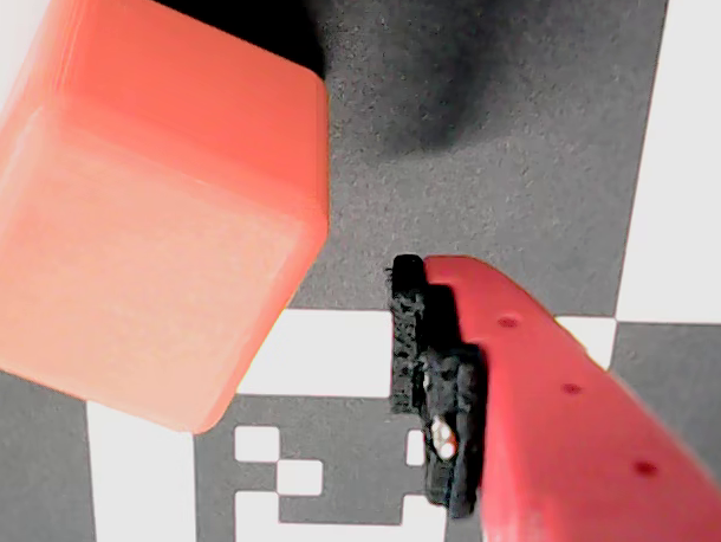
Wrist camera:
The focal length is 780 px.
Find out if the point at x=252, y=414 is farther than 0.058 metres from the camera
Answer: yes
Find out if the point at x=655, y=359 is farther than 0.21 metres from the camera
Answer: no
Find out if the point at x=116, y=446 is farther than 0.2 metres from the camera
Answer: no
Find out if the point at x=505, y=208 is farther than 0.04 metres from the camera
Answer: yes
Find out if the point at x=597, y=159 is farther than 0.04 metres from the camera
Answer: yes
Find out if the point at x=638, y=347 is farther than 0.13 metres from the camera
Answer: no
